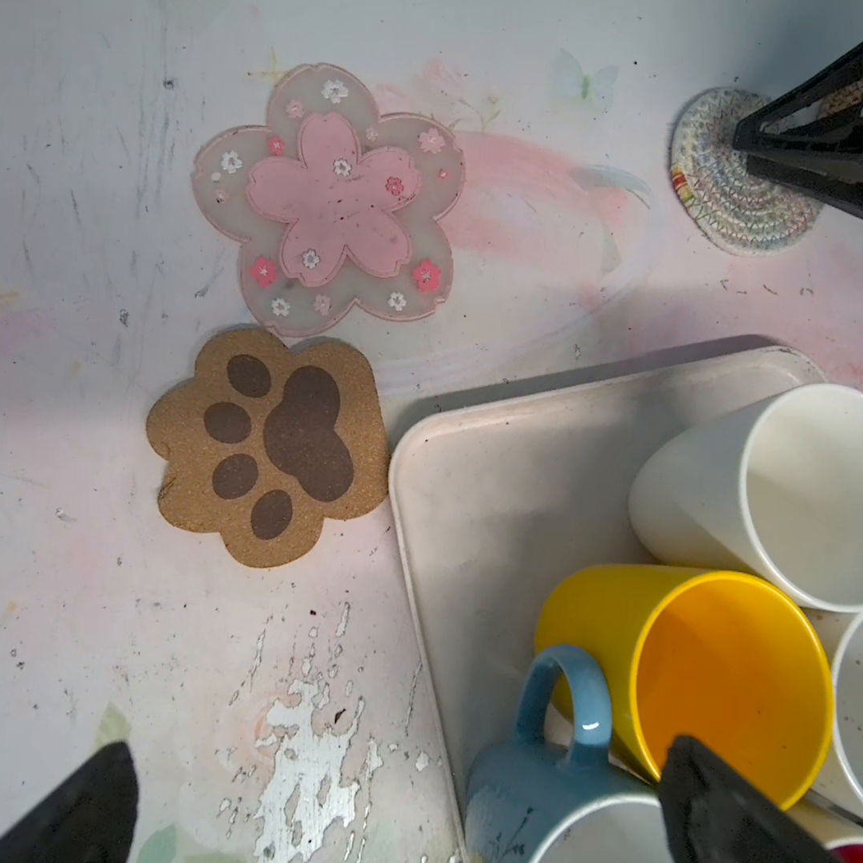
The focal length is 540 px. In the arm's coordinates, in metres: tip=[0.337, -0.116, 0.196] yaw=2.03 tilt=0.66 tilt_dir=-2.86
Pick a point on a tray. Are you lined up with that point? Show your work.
Tray: at (509, 476)
Where the gripper would land if lowered vertically: (343, 620)
Gap right in the image ≈ 0.091 m
Gap up in the image ≈ 0.071 m
Image right, in the arm's axes = (cos(yaw), sin(yaw)) = (cos(2.03), sin(2.03)) = (-0.443, 0.896)
Image up, in the arm's axes = (-sin(yaw), cos(yaw)) = (-0.896, -0.443)
Move = gap right × image right + gap up × image up = 0.091 × (-0.443, 0.896) + 0.071 × (-0.896, -0.443) = (-0.104, 0.050) m
Target = tip + move = (0.337, -0.116) + (-0.104, 0.050) = (0.233, -0.066) m
Distance to move = √((-0.104)² + 0.050²) = 0.115 m
Lined up (within 0.02 m)? 0.115 ≥ 0.02, so no
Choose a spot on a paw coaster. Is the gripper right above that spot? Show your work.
Paw coaster: at (265, 433)
Where the gripper would land if lowered vertically: (343, 620)
Gap right in the image ≈ -0.043 m
Gap up in the image ≈ 0.091 m
Image right, in the arm's axes = (cos(yaw), sin(yaw)) = (cos(2.03), sin(2.03)) = (-0.443, 0.896)
Image up, in the arm's axes = (-sin(yaw), cos(yaw)) = (-0.896, -0.443)
Move = gap right × image right + gap up × image up = -0.043 × (-0.443, 0.896) + 0.091 × (-0.896, -0.443) = (-0.062, -0.079) m
Target = tip + move = (0.337, -0.116) + (-0.062, -0.079) = (0.275, -0.195) m
Distance to move = √((-0.062)² + (-0.079)²) = 0.100 m
Lined up (within 0.02 m)? 0.100 ≥ 0.02, so no
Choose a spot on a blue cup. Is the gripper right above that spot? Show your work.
Blue cup: at (562, 821)
Where the gripper would land if lowered vertically: (343, 620)
Gap right in the image ≈ 0.069 m
Gap up in the image ≈ -0.048 m
Image right, in the arm's axes = (cos(yaw), sin(yaw)) = (cos(2.03), sin(2.03)) = (-0.443, 0.896)
Image up, in the arm's axes = (-sin(yaw), cos(yaw)) = (-0.896, -0.443)
Move = gap right × image right + gap up × image up = 0.069 × (-0.443, 0.896) + (-0.048) × (-0.896, -0.443) = (0.012, 0.083) m
Target = tip + move = (0.337, -0.116) + (0.012, 0.083) = (0.349, -0.033) m
Distance to move = √(0.012² + 0.083²) = 0.084 m
Lined up (within 0.02 m)? 0.084 ≥ 0.02, so no
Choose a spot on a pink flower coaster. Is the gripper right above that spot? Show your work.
Pink flower coaster: at (333, 187)
Where the gripper would land if lowered vertically: (343, 620)
Gap right in the image ≈ -0.010 m
Gap up in the image ≈ 0.227 m
Image right, in the arm's axes = (cos(yaw), sin(yaw)) = (cos(2.03), sin(2.03)) = (-0.443, 0.896)
Image up, in the arm's axes = (-sin(yaw), cos(yaw)) = (-0.896, -0.443)
Move = gap right × image right + gap up × image up = -0.010 × (-0.443, 0.896) + 0.227 × (-0.896, -0.443) = (-0.199, -0.110) m
Target = tip + move = (0.337, -0.116) + (-0.199, -0.110) = (0.138, -0.226) m
Distance to move = √((-0.199)² + (-0.110)²) = 0.227 m
Lined up (within 0.02 m)? 0.227 ≥ 0.02, so no
